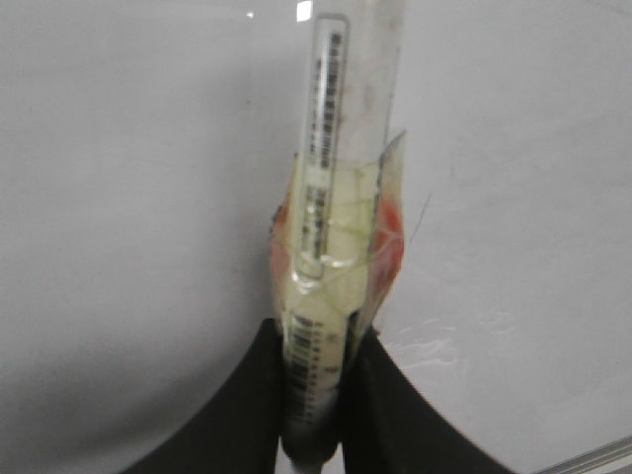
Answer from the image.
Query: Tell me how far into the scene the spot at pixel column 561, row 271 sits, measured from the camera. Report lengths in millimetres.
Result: Depth: 170 millimetres.
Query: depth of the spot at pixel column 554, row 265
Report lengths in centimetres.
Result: The camera is 16.8 centimetres from the spot at pixel column 554, row 265.
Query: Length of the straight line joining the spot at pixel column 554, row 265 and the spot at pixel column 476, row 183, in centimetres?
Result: Approximately 4.5 centimetres.
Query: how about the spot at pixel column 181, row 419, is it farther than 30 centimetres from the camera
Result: No.
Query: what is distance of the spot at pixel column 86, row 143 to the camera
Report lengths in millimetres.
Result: It's 124 millimetres away.
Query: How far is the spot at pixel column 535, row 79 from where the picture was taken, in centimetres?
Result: It's about 14.6 centimetres away.
